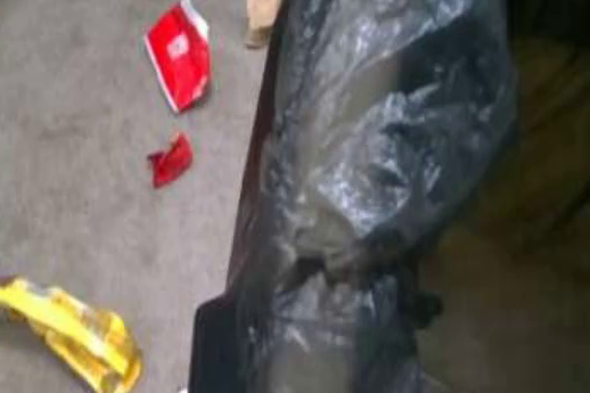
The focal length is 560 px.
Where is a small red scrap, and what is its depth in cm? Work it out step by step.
Location: (171, 162)
Edge pixels: (153, 174), (191, 145)
Apparent size = sqrt((191 - 153)^2 + (174 - 145)^2) = 48 px
Actual size ≈ 6.4 cm
Distance = focal length * actual size / apparent size = 560 * 6.4 / 48 = 74.7 cm
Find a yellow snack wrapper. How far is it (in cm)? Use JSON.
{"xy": [91, 338], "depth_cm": 53.0}
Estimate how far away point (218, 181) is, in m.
0.750
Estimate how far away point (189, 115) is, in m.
0.822
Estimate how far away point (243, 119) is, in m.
0.841
